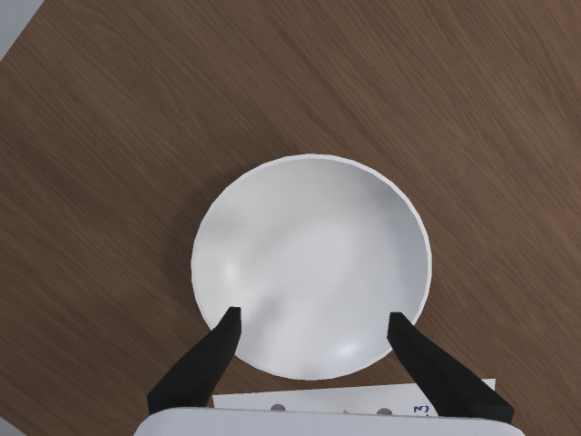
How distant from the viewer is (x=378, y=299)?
213mm

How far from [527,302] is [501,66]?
21.6cm

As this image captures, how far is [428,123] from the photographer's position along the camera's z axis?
7.83 inches

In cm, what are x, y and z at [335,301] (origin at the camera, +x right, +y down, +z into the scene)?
(4.3, 8.0, 22.6)

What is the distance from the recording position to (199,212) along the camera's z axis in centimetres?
21.6

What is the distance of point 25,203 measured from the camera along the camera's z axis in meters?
0.217

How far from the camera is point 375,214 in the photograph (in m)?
0.198

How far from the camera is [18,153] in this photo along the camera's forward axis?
208mm

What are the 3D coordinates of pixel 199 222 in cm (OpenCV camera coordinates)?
(-8.4, 0.4, 21.8)

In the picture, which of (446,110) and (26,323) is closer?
(446,110)

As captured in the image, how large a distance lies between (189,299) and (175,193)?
4.12 inches

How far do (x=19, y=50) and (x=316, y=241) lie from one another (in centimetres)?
29.3

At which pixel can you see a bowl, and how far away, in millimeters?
(311, 264), 220 millimeters

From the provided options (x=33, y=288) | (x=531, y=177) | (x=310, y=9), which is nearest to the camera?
(x=310, y=9)

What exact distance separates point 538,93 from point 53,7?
1.302ft

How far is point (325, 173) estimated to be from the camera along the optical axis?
0.184m

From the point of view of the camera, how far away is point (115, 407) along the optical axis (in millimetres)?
258

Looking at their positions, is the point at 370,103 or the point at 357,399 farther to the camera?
the point at 357,399
